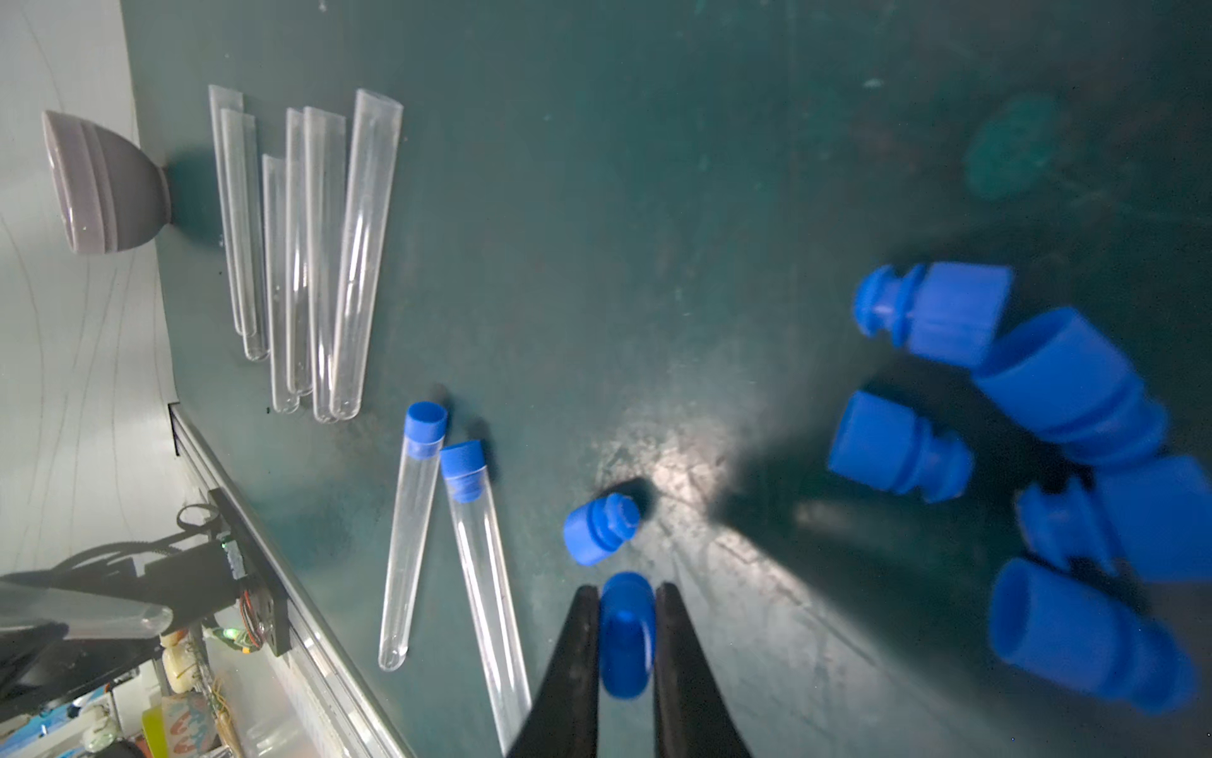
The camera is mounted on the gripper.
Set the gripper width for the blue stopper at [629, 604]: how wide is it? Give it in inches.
0.4 in
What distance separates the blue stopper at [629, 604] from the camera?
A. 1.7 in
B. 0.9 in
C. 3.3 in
C.
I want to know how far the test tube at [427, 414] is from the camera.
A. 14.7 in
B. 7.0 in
B.
